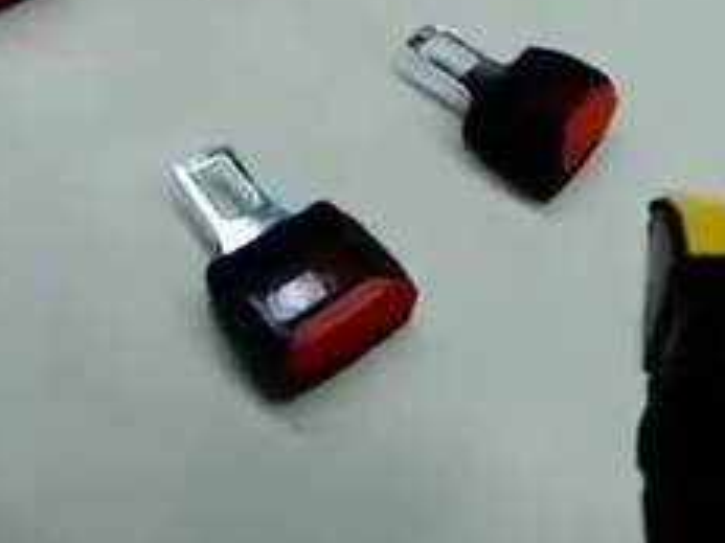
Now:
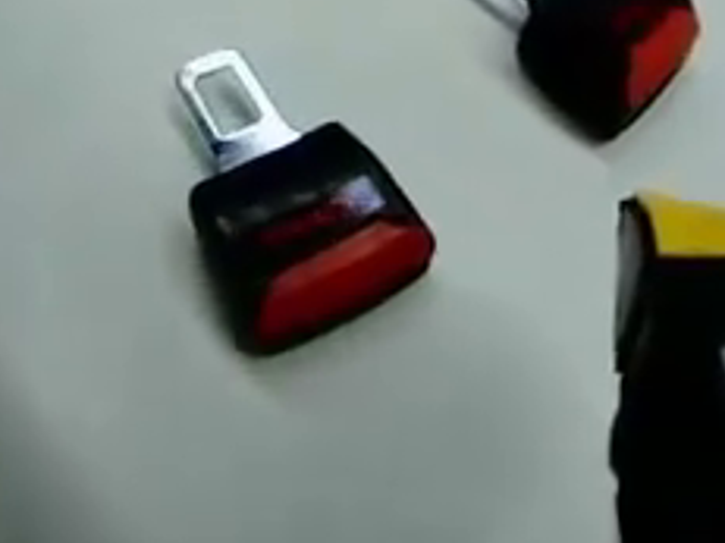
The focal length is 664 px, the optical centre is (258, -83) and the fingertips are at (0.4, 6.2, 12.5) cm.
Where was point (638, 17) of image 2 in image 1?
[566, 97]
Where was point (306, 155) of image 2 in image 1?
[301, 229]
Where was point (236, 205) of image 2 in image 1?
[248, 276]
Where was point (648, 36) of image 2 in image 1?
[575, 112]
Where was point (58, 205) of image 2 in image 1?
[78, 290]
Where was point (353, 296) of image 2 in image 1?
[353, 344]
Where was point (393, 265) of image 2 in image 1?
[385, 313]
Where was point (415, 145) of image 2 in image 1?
[388, 216]
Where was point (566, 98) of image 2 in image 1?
[508, 169]
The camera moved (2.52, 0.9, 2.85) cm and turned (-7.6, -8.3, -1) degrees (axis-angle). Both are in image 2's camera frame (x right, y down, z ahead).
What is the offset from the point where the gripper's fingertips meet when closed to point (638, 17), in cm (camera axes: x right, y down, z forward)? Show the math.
Same point in image 1: (566, 97)
Lens distortion: too large to triangulate
Estimated depth ≈ 16.6 cm
Right of the camera ≈ 10.8 cm
Down from the camera ≈ 2.9 cm
From the fingertips = (right, down, depth) − fingertips = (10.8, 2.9, 16.6) − (0.4, 6.2, 12.5) = (10.4, -3.3, 4.1) cm
Between the fingers? no
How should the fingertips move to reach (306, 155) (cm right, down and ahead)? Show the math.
Same point in image 1: (301, 229)
Lens distortion: large, but it has little effect on this depth
Without the rotation = (301, 229) rotated by (7.6, 8.3, 1) degrees = (390, 133)
Shift in x = 390 − 306 = 84 px
Pixels from centre = 390 − 258 = 132 px
Depth = (focal length × move right − pixels from centre × move ahead) ÷ shift = (664 × 2.52 − 132 × 2.85) ÷ 84 = (1673.28 − 376.2) ÷ 84 = 1297.08 ÷ 84 = 15.4 cm
Right of the camera ≈ 1.2 cm
Down from the camera ≈ 5.8 cm
From the fingertips = (right, down, depth) − fingertips = (1.2, 5.8, 15.4) − (0.4, 6.2, 12.5) = (0.8, -0.4, 2.9) cm
Between the fingers? no
